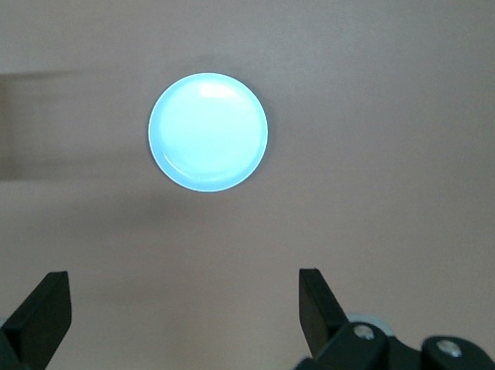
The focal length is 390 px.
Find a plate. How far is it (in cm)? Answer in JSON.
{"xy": [208, 130], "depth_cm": 61.6}
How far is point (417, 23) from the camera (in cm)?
59.2
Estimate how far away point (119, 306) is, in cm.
64.9
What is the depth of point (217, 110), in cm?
61.2
